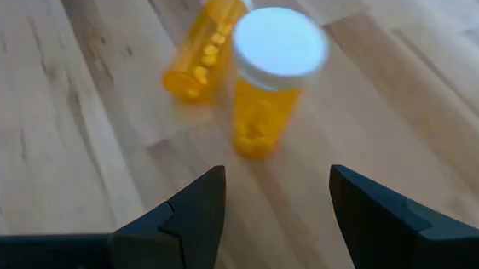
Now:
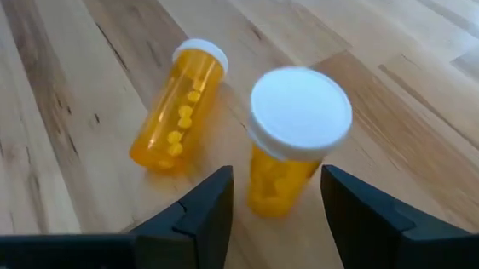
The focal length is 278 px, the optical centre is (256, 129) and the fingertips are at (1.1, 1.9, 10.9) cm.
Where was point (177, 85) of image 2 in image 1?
[204, 26]
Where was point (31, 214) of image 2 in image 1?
[74, 125]
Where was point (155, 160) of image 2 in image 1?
[183, 88]
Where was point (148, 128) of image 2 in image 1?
[179, 60]
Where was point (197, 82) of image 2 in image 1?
[221, 25]
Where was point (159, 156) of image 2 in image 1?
[187, 85]
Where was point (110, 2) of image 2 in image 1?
out of view
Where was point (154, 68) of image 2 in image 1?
[181, 11]
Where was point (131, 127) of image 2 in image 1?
[160, 61]
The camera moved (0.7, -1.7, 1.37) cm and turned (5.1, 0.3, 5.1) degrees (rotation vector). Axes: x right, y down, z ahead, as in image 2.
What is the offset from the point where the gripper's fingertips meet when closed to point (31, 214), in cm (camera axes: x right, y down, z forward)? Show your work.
Same point in image 1: (74, 125)
Lens distortion: small
With the camera's turn undone = (74, 125) rotated by (-5.1, -0.3, -5.1) degrees = (72, 166)
Shift in y = 166 − 214 = -48 px
Pixels from centre = 166 − 129 = 37 px
Depth = (focal length × move down − pixels from centre × move ahead) ÷ shift = (278 × (-1.7) − 37 × 1.37) ÷ (-48) = (-472.6 − 50.69) ÷ (-48) = -523.29 ÷ (-48) = 10.9 cm
Right of the camera ≈ -9.0 cm
Down from the camera ≈ 3.4 cm
Offset = (right, down, depth) − fingertips = (-9.0, 3.4, 10.9) − (1.1, 1.9, 10.9) = (-10.1, 1.5, 0.0) cm
Would the fingertips close on that exact spot? no
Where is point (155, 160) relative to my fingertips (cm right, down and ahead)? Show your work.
Same point in image 1: (183, 88)
Lens distortion: small
With the camera's turn undone = (183, 88) rotated by (-5.1, -0.3, -5.1) degrees = (180, 120)
Shift in y = 120 − 160 = -40 px
Pixels from centre = 120 − 129 = -9 px
Depth = (focal length × move down − pixels from centre × move ahead) ÷ shift = (278 × (-1.7) − (-9) × 1.37) ÷ (-40) = (-472.6 − (-12.33)) ÷ (-40) = -460.27 ÷ (-40) = 11.5 cm
Right of the camera = (x − centre x) × depth ÷ focal length = (155 − 256) × 11.5 ÷ 278 = -4.2 cm
Down from the camera = (y − centre y) × depth ÷ focal length = (160 − 129) × 11.5 ÷ 278 = 1.3 cm
Offset = (right, down, depth) − fingertips = (-4.2, 1.3, 11.5) − (1.1, 1.9, 10.9) = (-5.3, -0.6, 0.6) cm
Would the fingertips close on that exact spot? no
